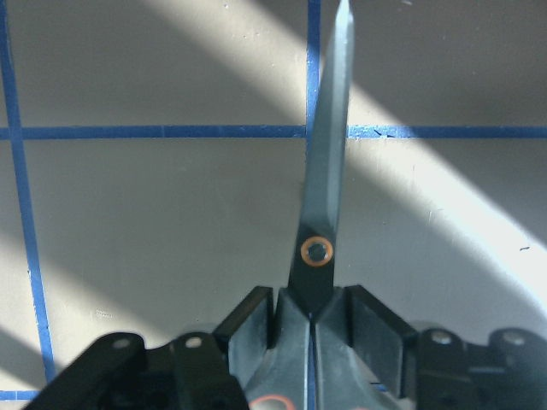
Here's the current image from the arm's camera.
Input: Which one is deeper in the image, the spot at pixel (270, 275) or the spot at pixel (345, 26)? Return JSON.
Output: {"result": "spot at pixel (270, 275)"}
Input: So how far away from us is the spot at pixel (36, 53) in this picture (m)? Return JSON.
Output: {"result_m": 0.304}
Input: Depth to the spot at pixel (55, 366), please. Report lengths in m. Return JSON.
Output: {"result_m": 0.360}
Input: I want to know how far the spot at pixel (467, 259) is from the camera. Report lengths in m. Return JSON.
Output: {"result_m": 0.354}
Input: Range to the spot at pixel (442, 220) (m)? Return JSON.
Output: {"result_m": 0.346}
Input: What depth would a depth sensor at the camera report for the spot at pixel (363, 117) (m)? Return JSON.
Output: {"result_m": 0.325}
